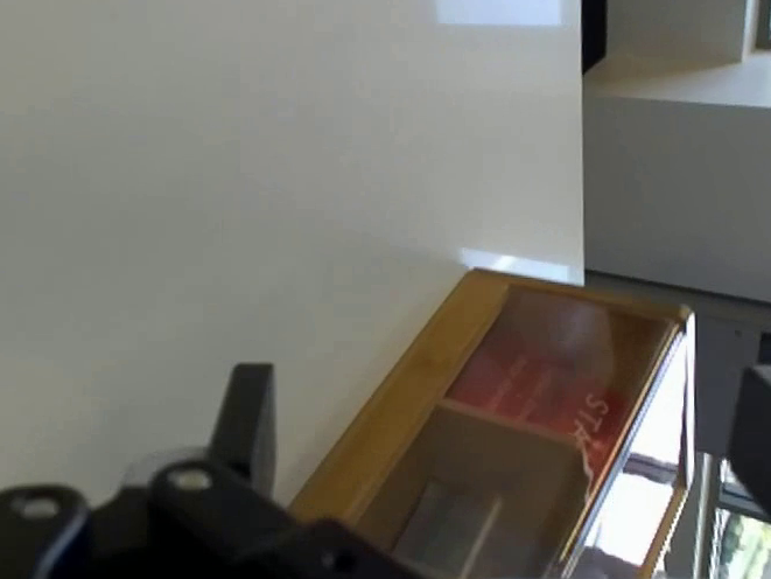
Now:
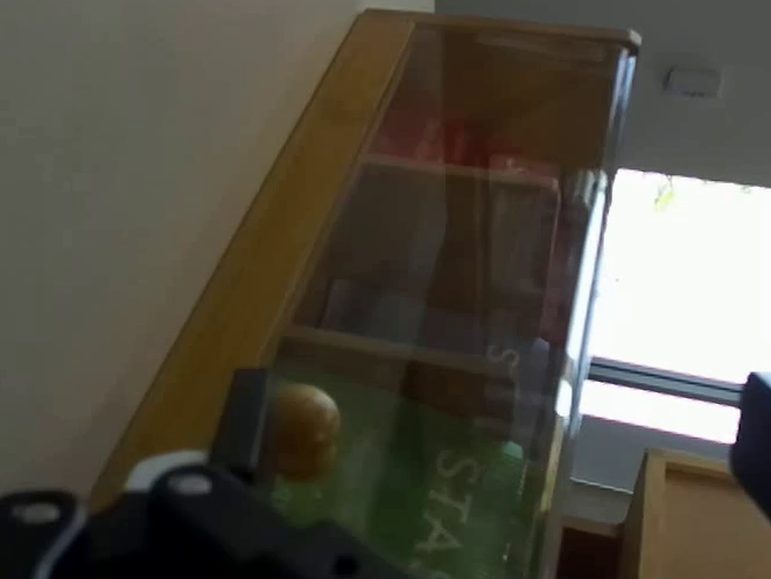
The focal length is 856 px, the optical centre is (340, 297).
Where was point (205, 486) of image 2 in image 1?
on the gripper
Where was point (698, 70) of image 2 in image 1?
out of view
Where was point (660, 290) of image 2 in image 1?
out of view
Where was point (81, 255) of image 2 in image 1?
hidden
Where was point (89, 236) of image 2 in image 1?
hidden
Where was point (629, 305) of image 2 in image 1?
out of view
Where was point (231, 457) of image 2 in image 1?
on the gripper
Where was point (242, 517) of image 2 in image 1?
on the gripper
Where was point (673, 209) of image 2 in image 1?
out of view
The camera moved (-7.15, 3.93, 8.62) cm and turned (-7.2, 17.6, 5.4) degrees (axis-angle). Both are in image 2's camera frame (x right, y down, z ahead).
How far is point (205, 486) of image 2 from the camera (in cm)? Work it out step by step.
Match in image 1: it moves with the camera, so can't triangulate
Depth by eye: about 11.4 cm
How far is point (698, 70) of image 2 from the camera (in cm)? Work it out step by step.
Match in image 1: out of view, so can't triangulate
Depth by eye: about 205.1 cm
